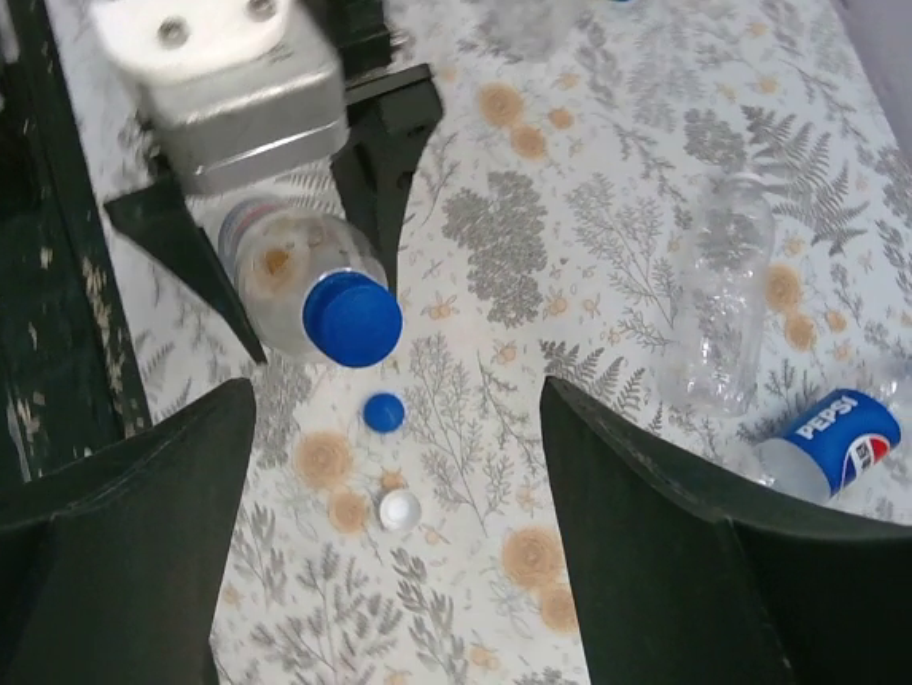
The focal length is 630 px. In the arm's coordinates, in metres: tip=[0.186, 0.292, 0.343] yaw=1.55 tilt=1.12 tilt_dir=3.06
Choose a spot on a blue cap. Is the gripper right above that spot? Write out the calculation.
Blue cap: at (350, 314)
Spot straight below the gripper: (346, 439)
Offset right in the image ≈ -0.010 m
Offset up in the image ≈ 0.031 m
Image right, in the arm's axes = (cos(yaw), sin(yaw)) = (cos(1.55), sin(1.55)) = (0.021, 1.000)
Image up, in the arm's axes = (-sin(yaw), cos(yaw)) = (-1.000, 0.021)
Move = offset right × image right + offset up × image up = -0.010 × (0.021, 1.000) + 0.031 × (-1.000, 0.021) = (-0.031, -0.009) m
New position = tip + move = (0.186, 0.292) + (-0.031, -0.009) = (0.155, 0.283) m
Length of the move = √((-0.031)² + (-0.009)²) = 0.032 m
Lined up (within 0.02 m)? 0.032 ≥ 0.02, so no
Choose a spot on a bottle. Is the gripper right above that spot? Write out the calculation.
Bottle: at (304, 271)
Spot straight below the gripper: (346, 439)
Offset right in the image ≈ -0.026 m
Offset up in the image ≈ 0.052 m
Image right, in the arm's axes = (cos(yaw), sin(yaw)) = (cos(1.55), sin(1.55)) = (0.021, 1.000)
Image up, in the arm's axes = (-sin(yaw), cos(yaw)) = (-1.000, 0.021)
Move = offset right × image right + offset up × image up = -0.026 × (0.021, 1.000) + 0.052 × (-1.000, 0.021) = (-0.053, -0.025) m
New position = tip + move = (0.186, 0.292) + (-0.053, -0.025) = (0.133, 0.267) m
Length of the move = √((-0.053)² + (-0.025)²) = 0.059 m
Lined up (within 0.02 m)? 0.059 ≥ 0.02, so no
